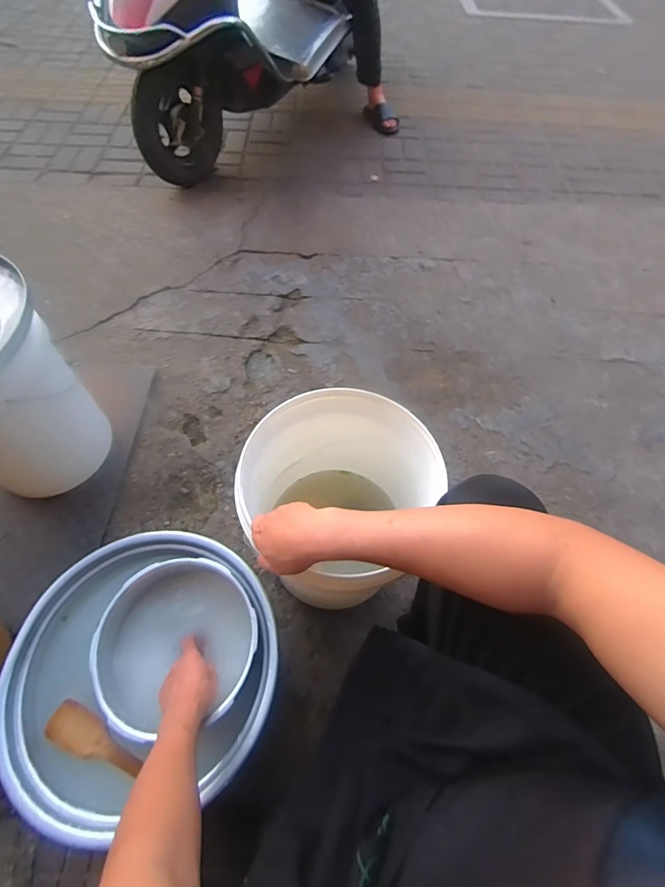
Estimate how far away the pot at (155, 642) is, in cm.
68.8
